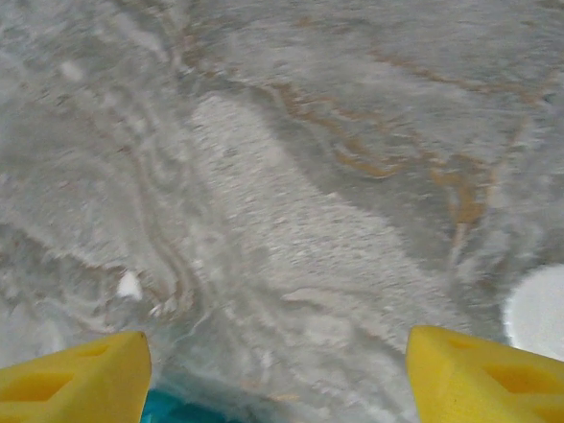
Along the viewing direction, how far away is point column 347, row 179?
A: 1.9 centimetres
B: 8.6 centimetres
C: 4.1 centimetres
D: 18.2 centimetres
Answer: D
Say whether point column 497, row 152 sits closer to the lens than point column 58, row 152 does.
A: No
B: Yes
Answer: B
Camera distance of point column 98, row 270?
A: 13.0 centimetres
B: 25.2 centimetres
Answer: B
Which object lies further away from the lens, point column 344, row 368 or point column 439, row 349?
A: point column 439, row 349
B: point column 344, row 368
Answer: B
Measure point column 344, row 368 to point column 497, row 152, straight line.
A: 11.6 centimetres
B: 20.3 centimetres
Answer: A
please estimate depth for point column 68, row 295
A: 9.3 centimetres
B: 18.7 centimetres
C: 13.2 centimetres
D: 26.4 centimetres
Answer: D
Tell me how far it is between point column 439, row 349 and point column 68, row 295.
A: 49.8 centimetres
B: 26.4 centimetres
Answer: B
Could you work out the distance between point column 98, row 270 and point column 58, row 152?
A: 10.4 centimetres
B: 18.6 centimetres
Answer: A
